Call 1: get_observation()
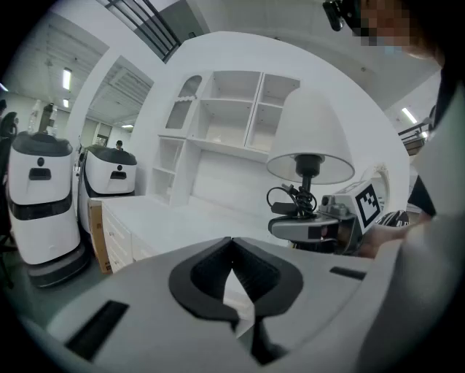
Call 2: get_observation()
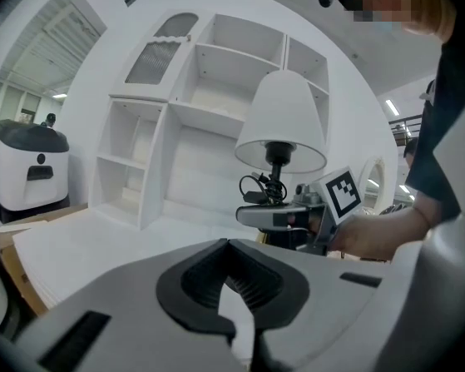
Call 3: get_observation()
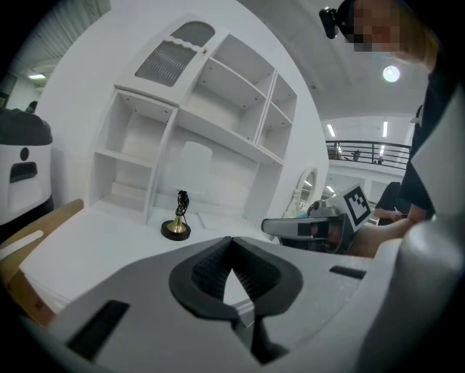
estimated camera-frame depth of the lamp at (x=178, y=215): 0.416 m
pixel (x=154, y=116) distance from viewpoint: 0.441 m
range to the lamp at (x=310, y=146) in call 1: 0.114 m
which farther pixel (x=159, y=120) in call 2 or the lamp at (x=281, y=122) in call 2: pixel (x=159, y=120) in call 2
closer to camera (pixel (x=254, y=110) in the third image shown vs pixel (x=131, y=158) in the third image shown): pixel (x=131, y=158) in the third image shown
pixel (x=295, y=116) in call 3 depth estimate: 0.703 m
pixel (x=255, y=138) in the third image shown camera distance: 0.565 m
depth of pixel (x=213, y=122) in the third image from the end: 0.904 m
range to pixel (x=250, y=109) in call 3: 0.655 m
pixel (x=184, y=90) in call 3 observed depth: 0.334 m
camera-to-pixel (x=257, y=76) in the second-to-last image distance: 0.501 m
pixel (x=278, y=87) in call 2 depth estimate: 0.161 m
